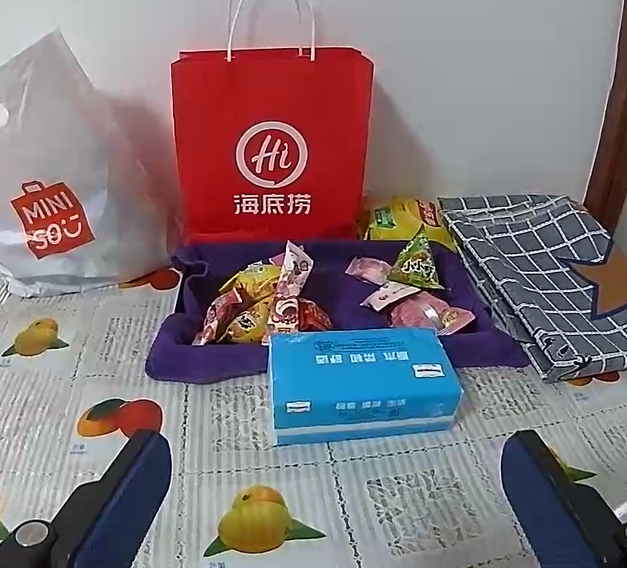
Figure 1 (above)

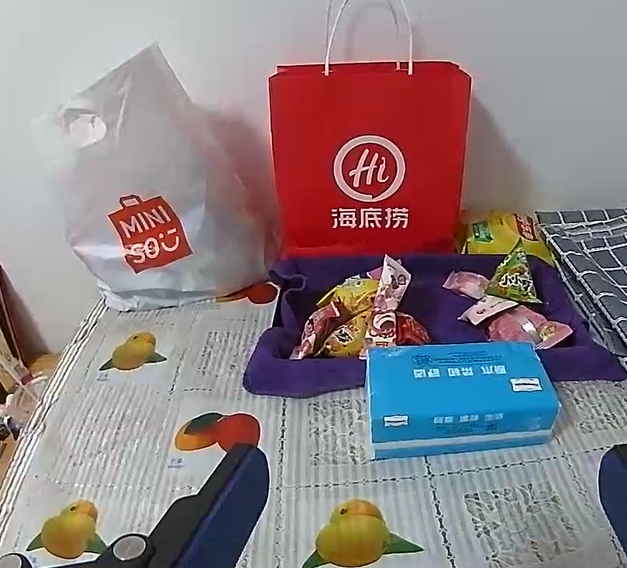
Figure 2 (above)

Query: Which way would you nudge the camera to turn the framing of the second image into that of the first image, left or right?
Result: Right
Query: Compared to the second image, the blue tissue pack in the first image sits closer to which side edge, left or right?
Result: Left
